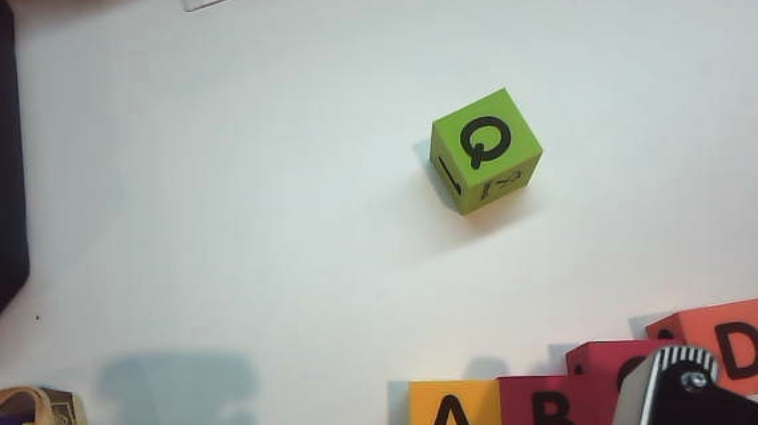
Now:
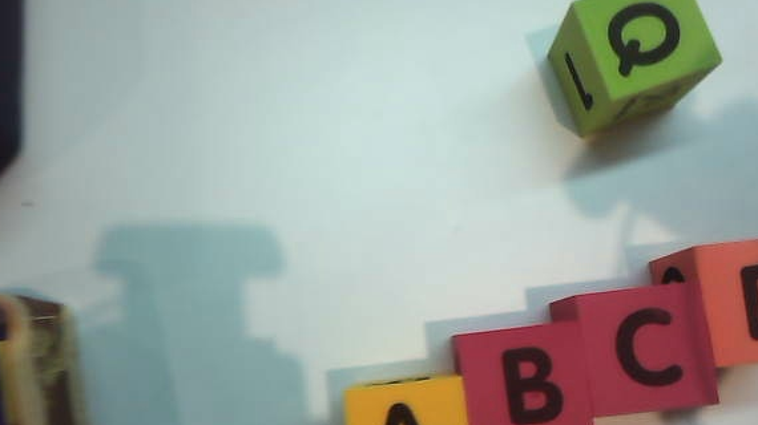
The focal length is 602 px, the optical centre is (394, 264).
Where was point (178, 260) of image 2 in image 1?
[163, 346]
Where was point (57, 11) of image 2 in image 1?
[53, 167]
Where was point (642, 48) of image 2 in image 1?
[486, 148]
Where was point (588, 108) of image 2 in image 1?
[459, 193]
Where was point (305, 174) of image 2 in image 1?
[257, 267]
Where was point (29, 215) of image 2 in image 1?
[41, 326]
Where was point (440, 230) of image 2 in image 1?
[366, 296]
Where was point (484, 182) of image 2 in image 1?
[395, 255]
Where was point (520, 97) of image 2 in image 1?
[414, 190]
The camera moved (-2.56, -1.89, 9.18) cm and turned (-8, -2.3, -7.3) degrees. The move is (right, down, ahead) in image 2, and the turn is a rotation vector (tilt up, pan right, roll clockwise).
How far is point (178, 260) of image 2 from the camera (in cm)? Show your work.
In image 1: (163, 346)
Lens distortion: small
Without the rotation = (163, 346) rotated by (8, 2.3, 7.3) degrees = (188, 233)
Parallax in y = 233 - 260 = -27 px
Pixels from centre = 233 - 264 = -31 px
Depth = (focal length × move down - pixels from centre × move ahead) / parallax = (602 × (-1.89) - (-31) × 9.18) / (-27) = (-1137.78 - (-284.58)) / (-27) = -853.2 / (-27) = 31.6 cm
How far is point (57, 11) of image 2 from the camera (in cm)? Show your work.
In image 1: (53, 167)
Lens distortion: small
Without the rotation = (53, 167) rotated by (8, 2.3, 7.3) degrees = (93, 39)
Parallax in x = 93 - 57 = 36 px
Pixels from centre = 93 - 394 = -301 px
Depth = (focal length × move right - pixels from centre × move ahead) / parallax = (602 × (-2.56) - (-301) × 9.18) / 36 = (-1541.12 - (-2763.18)) / 36 = 1222.06 / 36 = 33.9 cm
